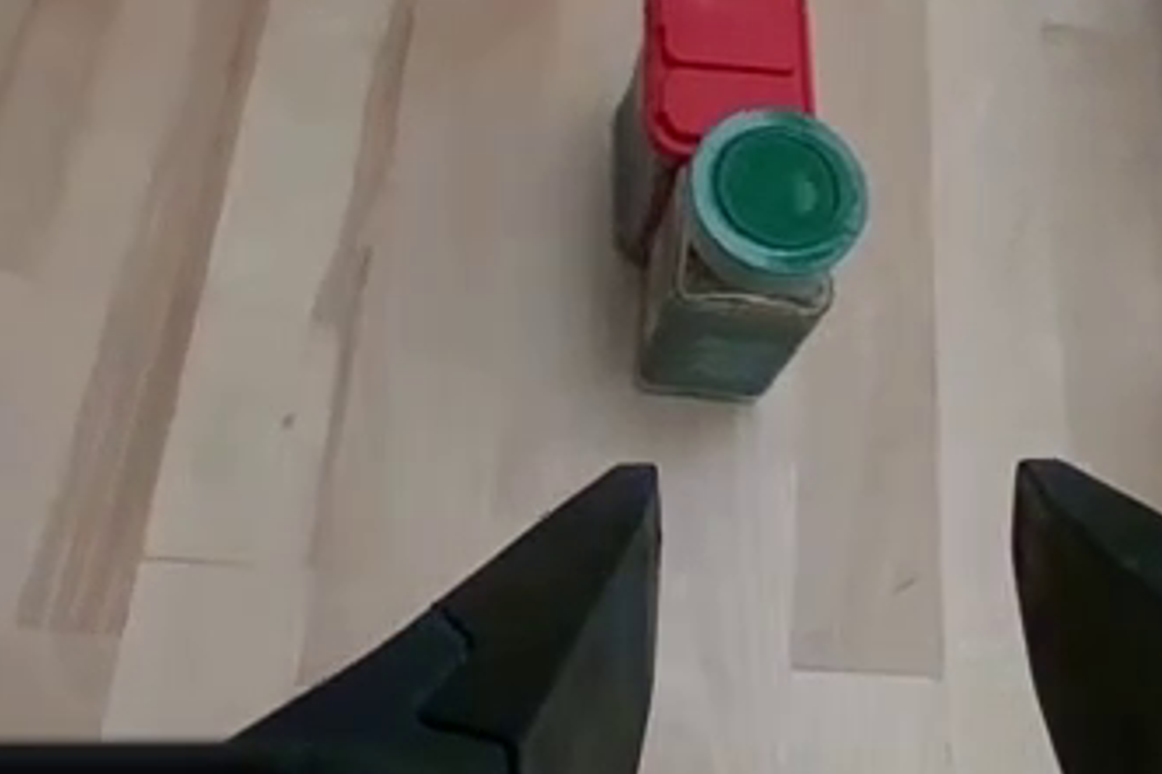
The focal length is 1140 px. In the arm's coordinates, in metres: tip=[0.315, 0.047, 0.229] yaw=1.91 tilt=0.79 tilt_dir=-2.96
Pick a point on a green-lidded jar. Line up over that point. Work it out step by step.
Green-lidded jar: pixel (761, 232)
Spot straight below the gripper: (633, 709)
Error right in the picture ≈ 0.019 m
Error up in the picture ≈ 0.098 m
Picture right, in the arm's axes = (cos(yaw), sin(yaw)) = (cos(1.91), sin(1.91)) = (-0.333, 0.943)
Picture up, in the arm's axes = (-sin(yaw), cos(yaw)) = (-0.943, -0.333)
Move = error right * picture right + error up * picture up = 0.019 * (-0.333, 0.943) + 0.098 * (-0.943, -0.333) = (-0.099, -0.015) m
Goal = tip + move = (0.315, 0.047) + (-0.099, -0.015) = (0.216, 0.032) m
Distance to move = sqrt((-0.099)^2 + (-0.015)^2) = 0.100 m
Lined up to begin with (within 0.02 m)? 0.100 >= 0.02, so no
